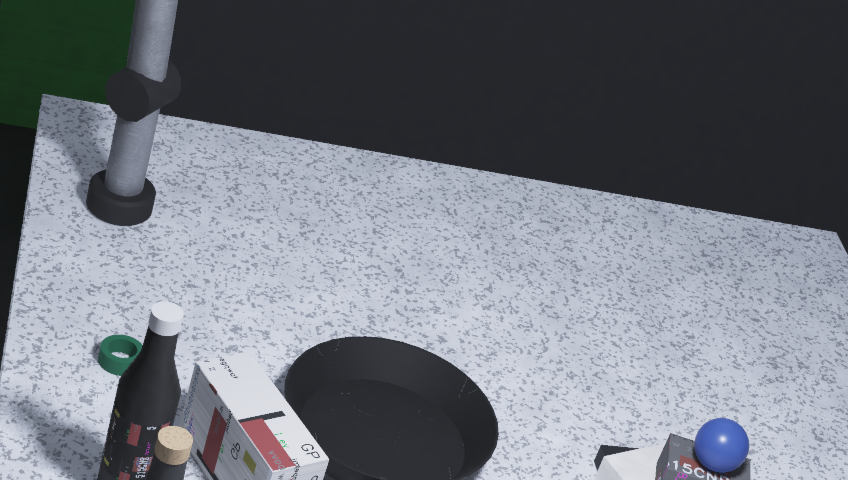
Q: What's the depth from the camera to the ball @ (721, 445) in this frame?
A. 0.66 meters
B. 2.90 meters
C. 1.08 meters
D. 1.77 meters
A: D
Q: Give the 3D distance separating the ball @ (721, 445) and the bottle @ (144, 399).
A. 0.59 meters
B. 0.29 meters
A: A
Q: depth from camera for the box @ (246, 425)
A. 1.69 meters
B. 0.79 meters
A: A
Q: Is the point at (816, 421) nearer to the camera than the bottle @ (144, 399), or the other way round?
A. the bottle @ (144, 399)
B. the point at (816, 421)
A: A
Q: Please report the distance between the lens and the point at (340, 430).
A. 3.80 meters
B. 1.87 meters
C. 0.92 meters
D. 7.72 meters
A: B
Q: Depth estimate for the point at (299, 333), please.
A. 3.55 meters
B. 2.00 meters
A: B
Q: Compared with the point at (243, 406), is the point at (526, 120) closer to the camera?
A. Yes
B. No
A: B
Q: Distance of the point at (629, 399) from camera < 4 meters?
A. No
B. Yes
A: B
